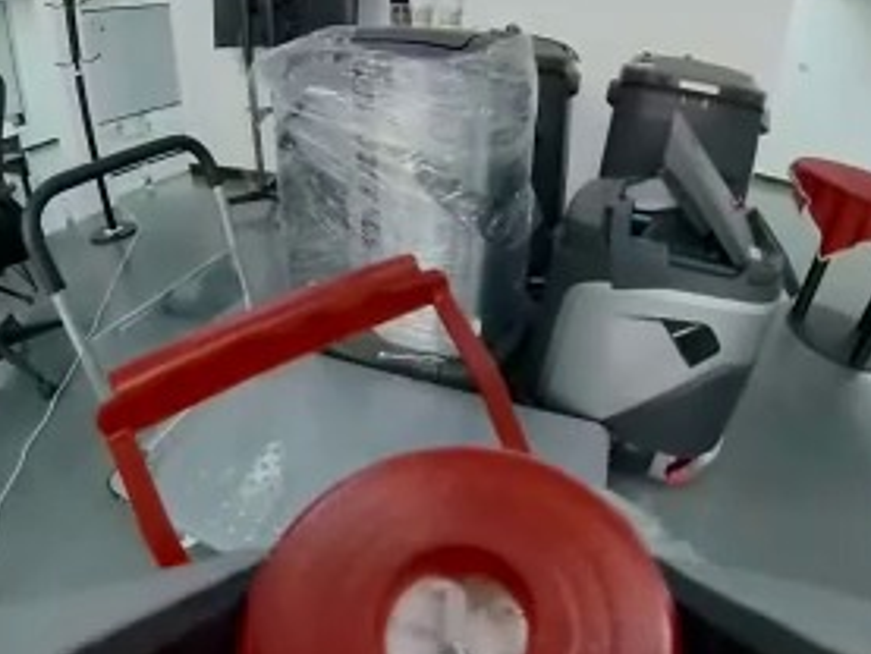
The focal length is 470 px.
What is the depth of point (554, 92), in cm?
169.3
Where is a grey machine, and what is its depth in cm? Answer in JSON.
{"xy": [668, 278], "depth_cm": 97.3}
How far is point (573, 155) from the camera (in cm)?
247.8
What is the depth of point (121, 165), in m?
0.832
